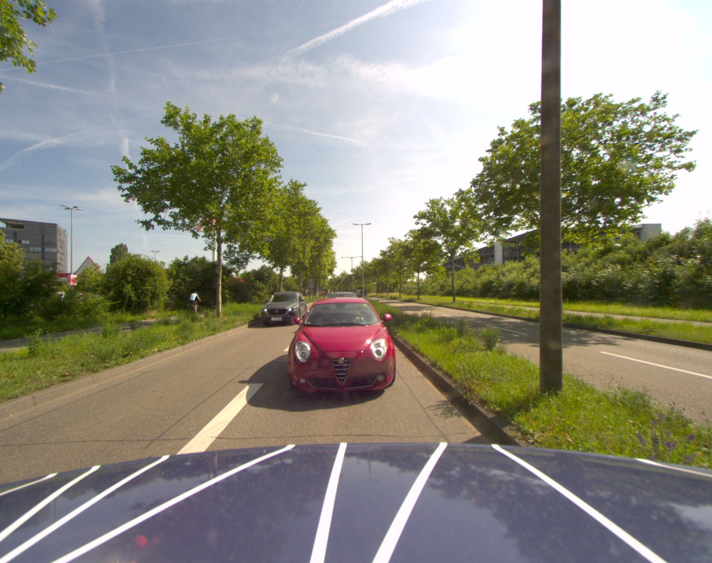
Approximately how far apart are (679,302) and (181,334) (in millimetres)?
29313

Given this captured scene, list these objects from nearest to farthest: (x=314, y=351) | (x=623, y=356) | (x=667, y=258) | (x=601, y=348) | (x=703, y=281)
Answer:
(x=314, y=351) < (x=623, y=356) < (x=601, y=348) < (x=703, y=281) < (x=667, y=258)

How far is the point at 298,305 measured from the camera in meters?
15.3

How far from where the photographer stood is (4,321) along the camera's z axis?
11.7 m

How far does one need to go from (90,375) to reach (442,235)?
31.6m

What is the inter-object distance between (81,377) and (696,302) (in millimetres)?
30424

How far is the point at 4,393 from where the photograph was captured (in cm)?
439

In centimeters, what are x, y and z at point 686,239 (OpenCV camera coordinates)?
(2829, -354, 2697)

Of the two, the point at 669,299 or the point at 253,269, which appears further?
the point at 253,269

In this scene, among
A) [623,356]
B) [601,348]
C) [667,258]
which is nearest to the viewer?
[623,356]

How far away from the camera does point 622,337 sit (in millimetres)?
10444

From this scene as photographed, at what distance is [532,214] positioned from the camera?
1766cm

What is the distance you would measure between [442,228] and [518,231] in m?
10.4

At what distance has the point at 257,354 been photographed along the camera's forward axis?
802 centimetres

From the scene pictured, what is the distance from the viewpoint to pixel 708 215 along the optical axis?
84.4 feet

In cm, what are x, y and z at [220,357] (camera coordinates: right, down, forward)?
(-370, 206, 776)

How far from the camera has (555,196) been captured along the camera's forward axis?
3482 millimetres

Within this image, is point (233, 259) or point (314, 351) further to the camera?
point (233, 259)

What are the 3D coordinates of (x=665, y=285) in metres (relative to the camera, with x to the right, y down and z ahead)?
(21.47, 0.37, 21.60)

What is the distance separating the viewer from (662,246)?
26858 mm

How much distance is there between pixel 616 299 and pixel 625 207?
16.2 metres

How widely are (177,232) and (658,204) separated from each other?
944 inches

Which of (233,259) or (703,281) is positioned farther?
(233,259)
